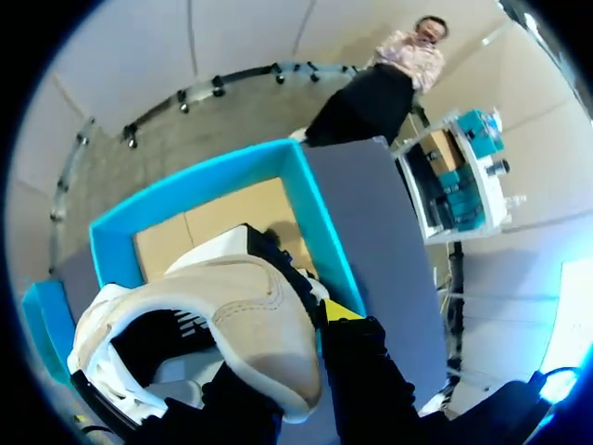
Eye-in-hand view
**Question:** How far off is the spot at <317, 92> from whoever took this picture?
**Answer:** 1390 millimeters

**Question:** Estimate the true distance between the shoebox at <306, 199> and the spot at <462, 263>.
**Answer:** 1931 millimeters

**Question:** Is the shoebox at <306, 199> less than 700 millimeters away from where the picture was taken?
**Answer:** yes

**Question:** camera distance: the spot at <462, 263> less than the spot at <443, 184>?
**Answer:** no

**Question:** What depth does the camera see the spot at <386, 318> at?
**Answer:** 417 millimeters

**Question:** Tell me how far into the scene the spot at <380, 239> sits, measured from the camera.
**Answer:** 445 millimeters

